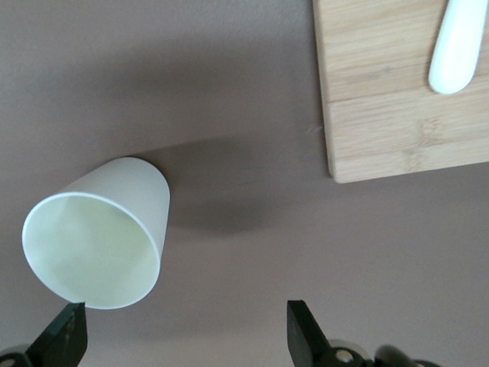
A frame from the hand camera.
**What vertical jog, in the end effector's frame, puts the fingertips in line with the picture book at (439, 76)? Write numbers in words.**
Not visible

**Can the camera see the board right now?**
Yes

